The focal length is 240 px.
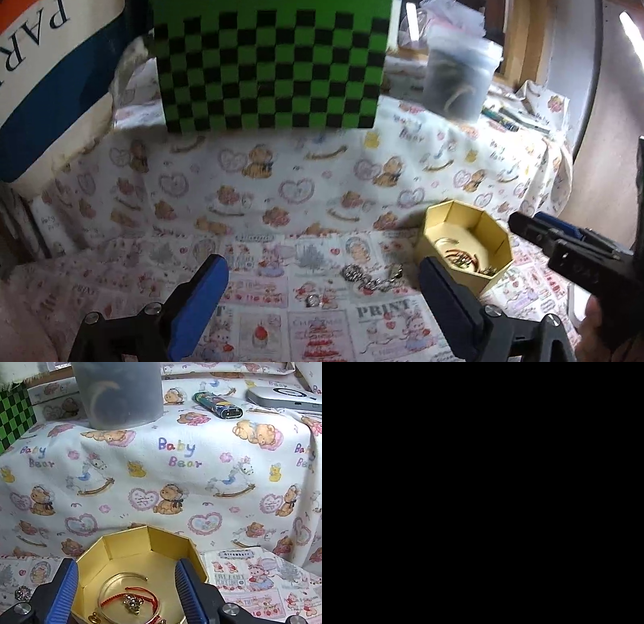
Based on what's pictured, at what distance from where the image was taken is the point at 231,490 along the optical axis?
0.21 meters

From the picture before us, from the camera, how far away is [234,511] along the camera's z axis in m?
0.23

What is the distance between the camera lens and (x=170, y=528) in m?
0.24

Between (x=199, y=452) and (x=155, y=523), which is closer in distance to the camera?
(x=199, y=452)

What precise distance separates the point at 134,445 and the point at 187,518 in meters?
0.10

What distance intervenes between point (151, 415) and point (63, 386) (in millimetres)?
143

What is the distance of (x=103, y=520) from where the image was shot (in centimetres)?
23.4

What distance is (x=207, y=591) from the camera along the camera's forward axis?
8.9cm

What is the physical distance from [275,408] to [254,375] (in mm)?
85

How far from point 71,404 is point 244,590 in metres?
0.29

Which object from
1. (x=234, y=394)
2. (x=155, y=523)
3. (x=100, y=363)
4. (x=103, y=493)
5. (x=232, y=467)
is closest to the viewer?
(x=100, y=363)

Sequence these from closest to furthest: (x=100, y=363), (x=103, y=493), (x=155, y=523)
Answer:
(x=100, y=363), (x=103, y=493), (x=155, y=523)

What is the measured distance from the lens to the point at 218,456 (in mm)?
191

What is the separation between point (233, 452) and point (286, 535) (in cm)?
14.0

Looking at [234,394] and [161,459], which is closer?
[161,459]

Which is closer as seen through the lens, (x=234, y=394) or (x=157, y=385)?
(x=157, y=385)

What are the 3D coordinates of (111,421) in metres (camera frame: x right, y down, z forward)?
(-0.043, -0.063, 0.197)

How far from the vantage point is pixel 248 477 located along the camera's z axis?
0.661ft

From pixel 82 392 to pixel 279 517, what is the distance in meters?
0.24

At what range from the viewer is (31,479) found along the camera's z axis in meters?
0.20

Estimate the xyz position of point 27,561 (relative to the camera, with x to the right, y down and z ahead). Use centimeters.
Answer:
(-16.8, 8.7, 25.5)

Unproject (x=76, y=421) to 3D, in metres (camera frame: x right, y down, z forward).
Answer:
(-0.092, -0.081, 0.240)

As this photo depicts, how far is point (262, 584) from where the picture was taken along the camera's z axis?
8.45 inches
